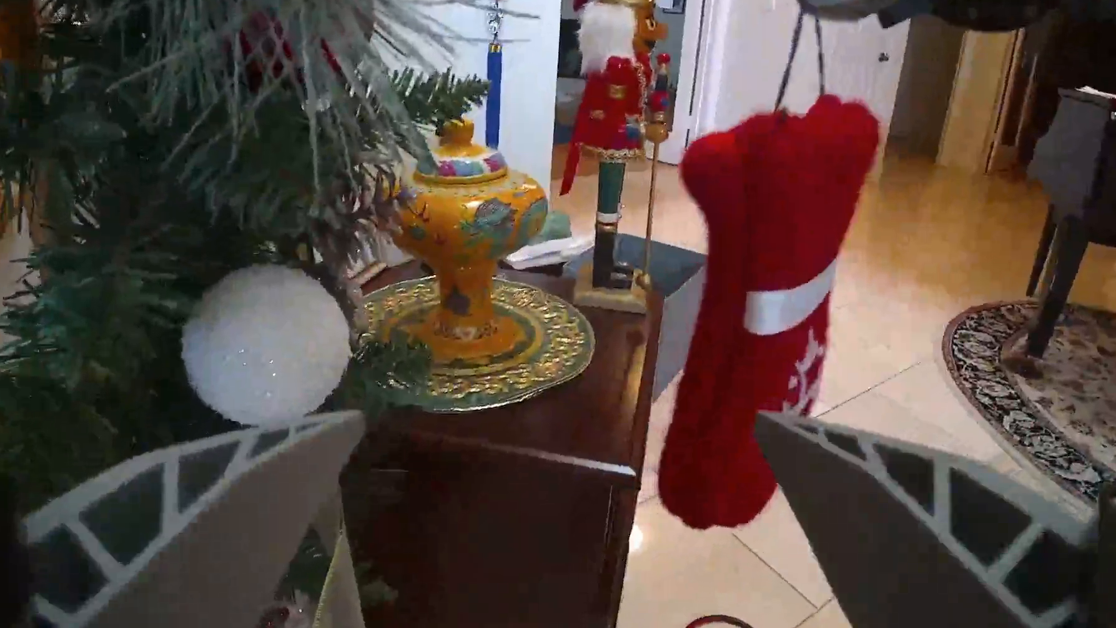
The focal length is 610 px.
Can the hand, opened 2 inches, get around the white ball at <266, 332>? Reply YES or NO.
NO

